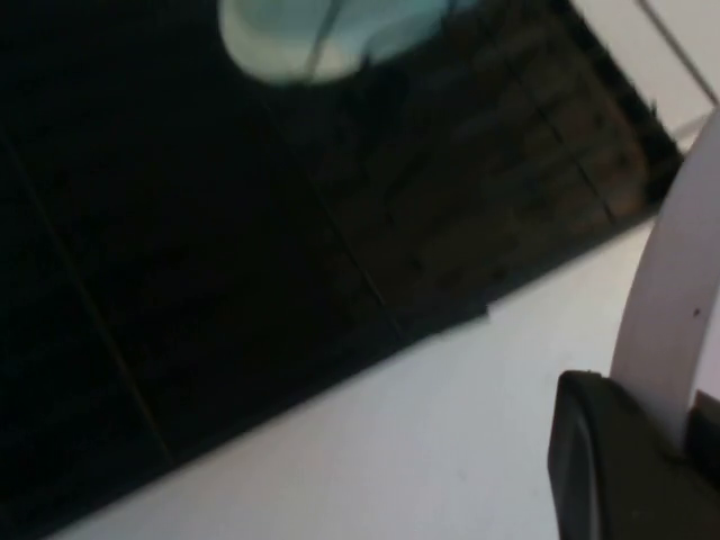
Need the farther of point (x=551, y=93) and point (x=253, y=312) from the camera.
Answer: point (x=551, y=93)
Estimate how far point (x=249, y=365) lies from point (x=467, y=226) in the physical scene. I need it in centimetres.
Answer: 14.3
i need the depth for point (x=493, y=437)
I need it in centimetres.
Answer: 35.8
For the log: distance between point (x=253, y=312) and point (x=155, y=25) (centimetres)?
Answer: 17.6
